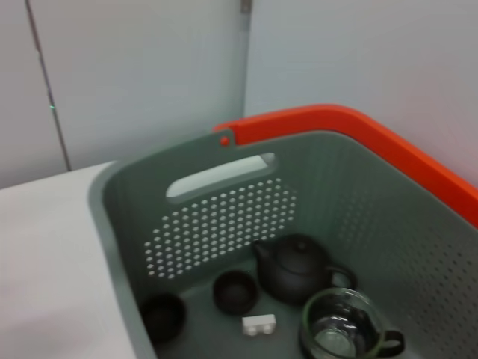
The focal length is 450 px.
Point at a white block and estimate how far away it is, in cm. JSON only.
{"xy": [258, 323], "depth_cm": 44.6}
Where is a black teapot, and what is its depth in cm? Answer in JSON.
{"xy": [297, 269], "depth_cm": 46.0}
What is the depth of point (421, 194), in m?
0.378
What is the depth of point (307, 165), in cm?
45.2
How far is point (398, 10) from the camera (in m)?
0.399
